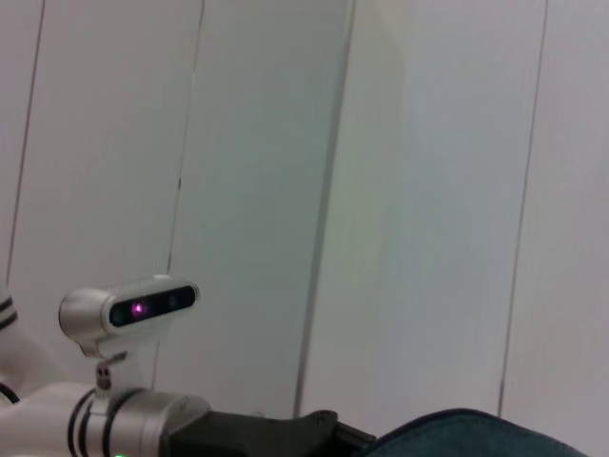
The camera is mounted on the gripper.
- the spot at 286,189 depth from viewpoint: 4 ft.
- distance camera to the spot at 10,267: 4 ft.
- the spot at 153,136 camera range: 4 ft.
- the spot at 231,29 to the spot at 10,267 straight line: 2 ft.
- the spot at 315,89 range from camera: 4 ft.
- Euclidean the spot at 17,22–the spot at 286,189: 2 ft.
